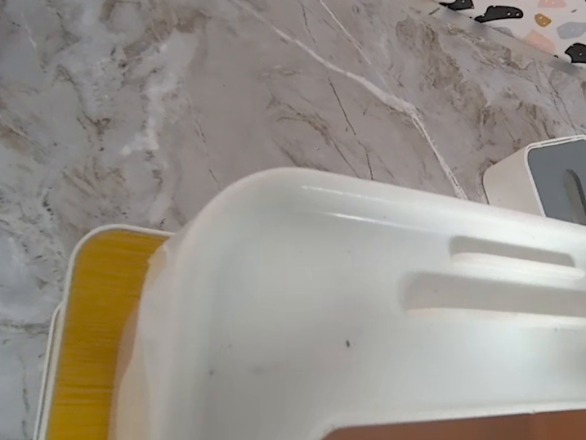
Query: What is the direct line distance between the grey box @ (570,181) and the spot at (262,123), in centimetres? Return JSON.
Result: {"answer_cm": 29.7}
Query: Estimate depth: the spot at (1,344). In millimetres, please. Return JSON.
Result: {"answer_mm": 346}
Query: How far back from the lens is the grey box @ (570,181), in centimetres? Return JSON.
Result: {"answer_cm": 49.6}
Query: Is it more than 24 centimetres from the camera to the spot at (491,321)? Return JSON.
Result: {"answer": false}
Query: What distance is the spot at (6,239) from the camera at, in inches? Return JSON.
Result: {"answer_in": 14.2}
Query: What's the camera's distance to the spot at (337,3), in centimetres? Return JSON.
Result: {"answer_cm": 51.2}
